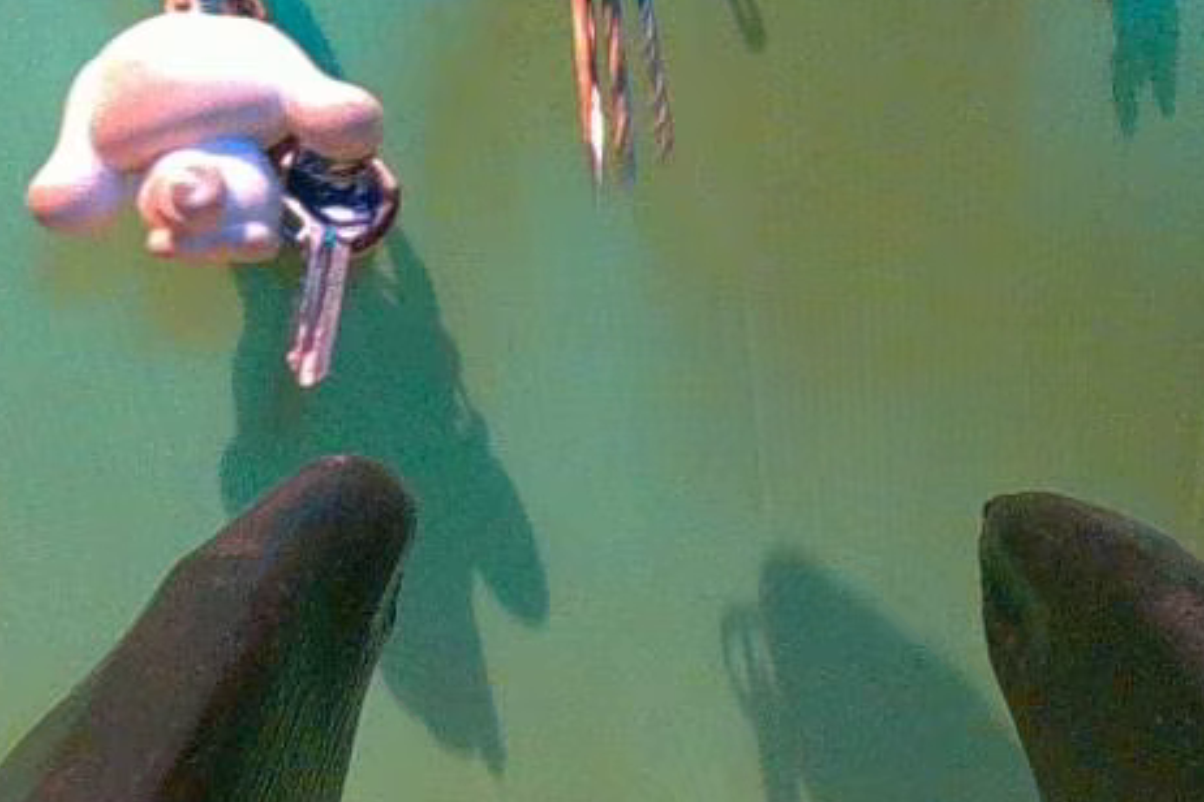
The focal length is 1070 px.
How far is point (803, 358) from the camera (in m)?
0.225
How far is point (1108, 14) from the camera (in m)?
0.209
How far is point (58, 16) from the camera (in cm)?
16.6
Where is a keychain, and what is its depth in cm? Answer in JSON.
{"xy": [201, 121], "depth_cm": 13.4}
